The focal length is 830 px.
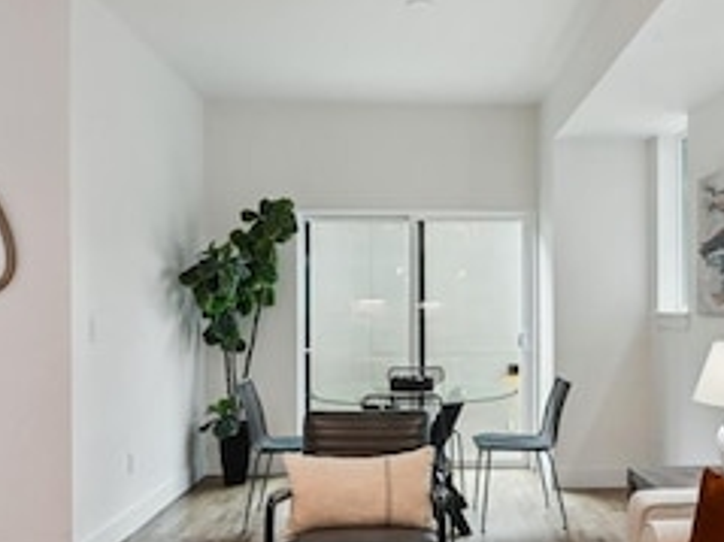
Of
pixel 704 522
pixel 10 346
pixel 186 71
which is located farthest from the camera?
pixel 186 71

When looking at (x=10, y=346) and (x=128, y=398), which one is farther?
(x=128, y=398)

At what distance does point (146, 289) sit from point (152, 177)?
2.29ft

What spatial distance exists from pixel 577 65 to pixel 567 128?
596 millimetres

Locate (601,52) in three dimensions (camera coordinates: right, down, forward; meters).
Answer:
(1.20, -1.07, 3.99)

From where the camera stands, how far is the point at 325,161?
6.50 m

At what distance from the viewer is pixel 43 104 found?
4.11 metres

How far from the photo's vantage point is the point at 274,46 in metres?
5.16

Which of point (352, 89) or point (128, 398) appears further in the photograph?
point (352, 89)

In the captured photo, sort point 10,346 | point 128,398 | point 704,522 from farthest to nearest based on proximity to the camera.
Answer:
point 128,398 → point 10,346 → point 704,522

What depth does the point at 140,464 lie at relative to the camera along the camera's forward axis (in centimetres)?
499

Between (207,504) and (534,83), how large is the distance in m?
3.61

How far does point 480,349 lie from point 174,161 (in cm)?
264

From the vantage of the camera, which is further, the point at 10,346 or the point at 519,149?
the point at 519,149

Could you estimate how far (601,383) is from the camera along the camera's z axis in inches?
219

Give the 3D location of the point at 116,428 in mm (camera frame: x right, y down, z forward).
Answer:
(-1284, 856, 4637)

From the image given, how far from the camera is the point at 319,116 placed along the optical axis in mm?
6527

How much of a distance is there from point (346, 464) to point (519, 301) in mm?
3455

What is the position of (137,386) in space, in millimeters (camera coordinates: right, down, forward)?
(-1260, 677, 4988)

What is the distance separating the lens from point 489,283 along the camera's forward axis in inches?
254

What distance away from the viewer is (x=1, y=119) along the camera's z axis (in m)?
4.11

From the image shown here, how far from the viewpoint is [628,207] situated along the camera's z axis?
5560mm

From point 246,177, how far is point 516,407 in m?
2.76
